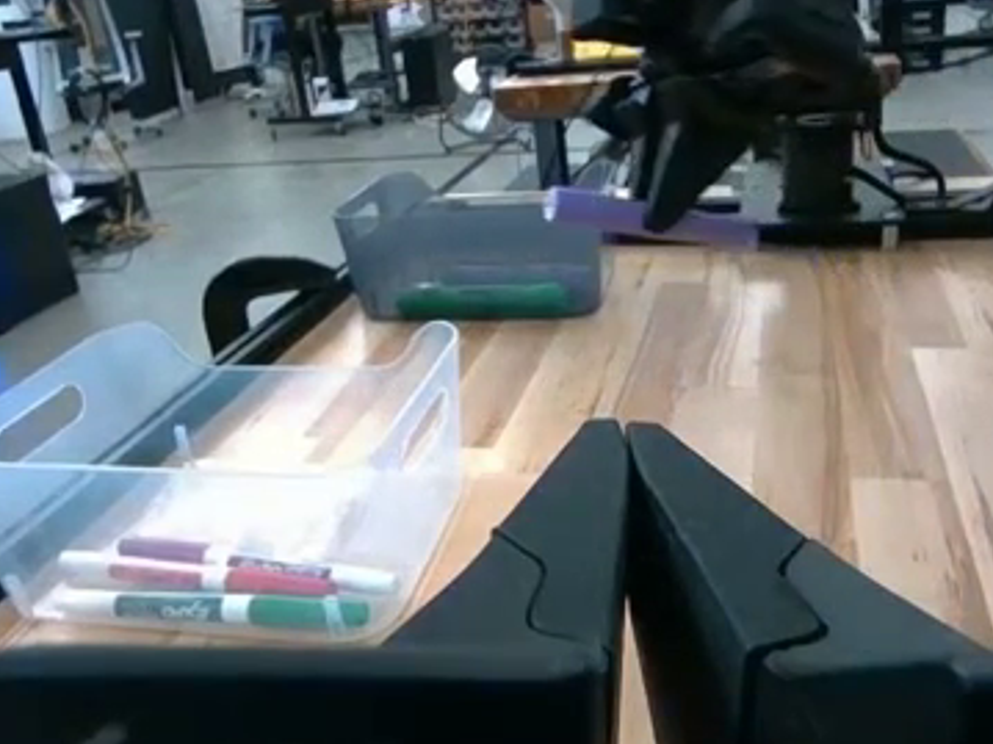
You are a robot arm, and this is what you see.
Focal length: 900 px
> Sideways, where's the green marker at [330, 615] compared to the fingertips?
Left: 97 millimetres.
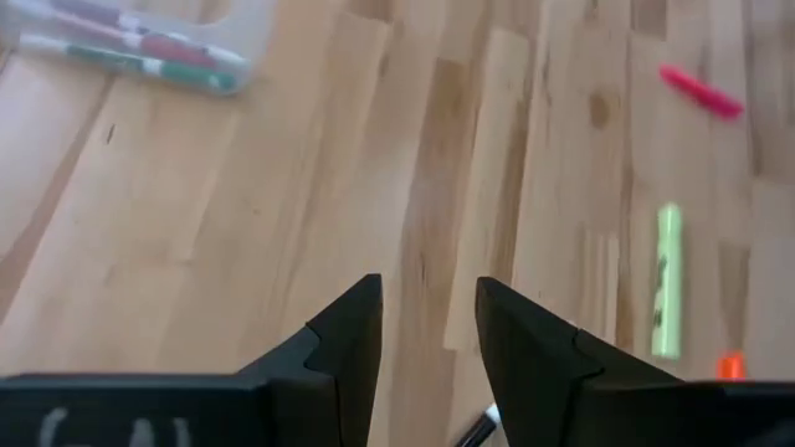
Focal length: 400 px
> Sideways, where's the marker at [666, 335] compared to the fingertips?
Right: 188 millimetres.
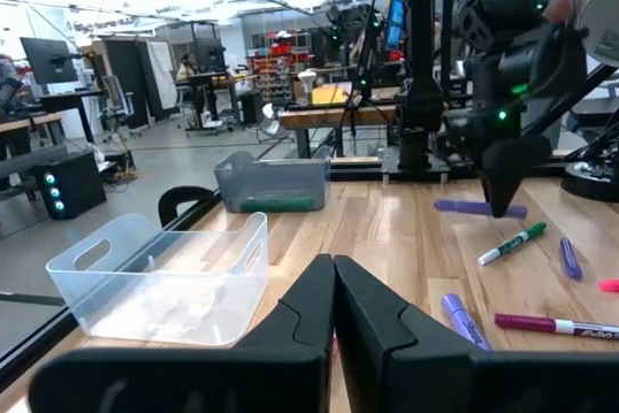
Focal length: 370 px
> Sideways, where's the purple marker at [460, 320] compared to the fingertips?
Right: 130 millimetres.
